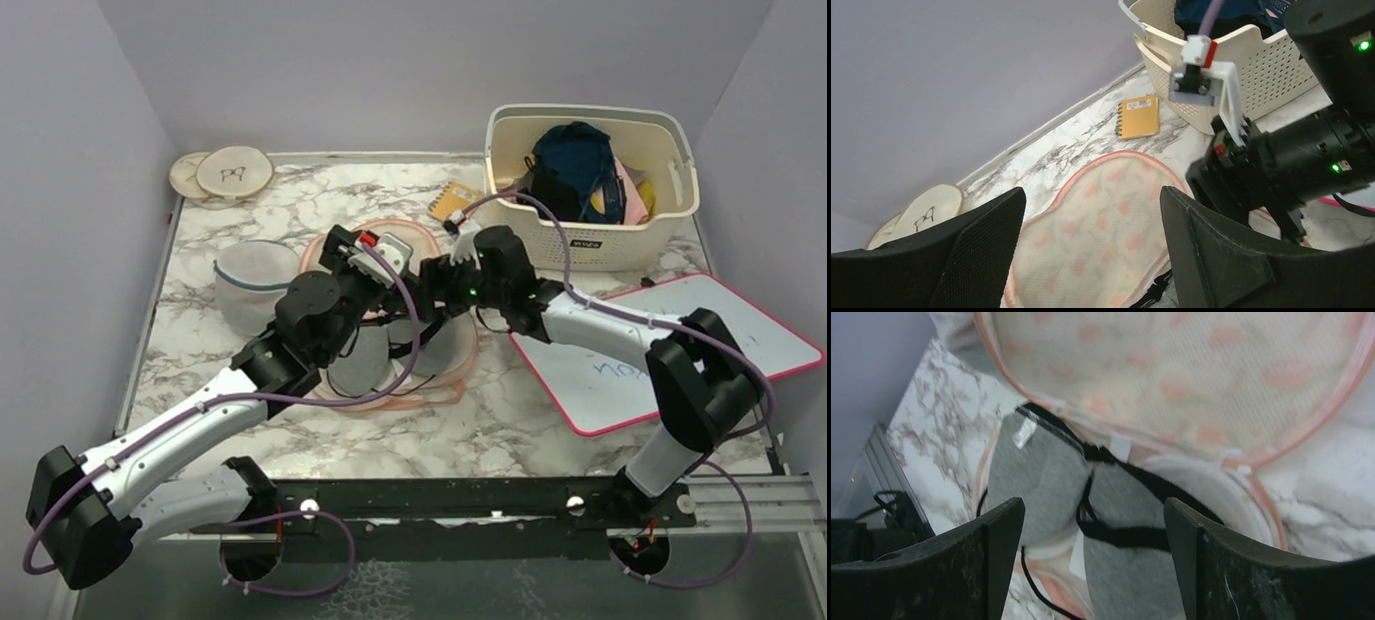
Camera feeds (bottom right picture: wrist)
[request] The bra at (1042, 472), left or right of the fingertips, and how much? Use meters. Positive means right.
[reply] -0.053
[request] In the approach direction, what's the distance between the fingertips and the bra at (1042, 472)? Use meters.
[reply] 0.092
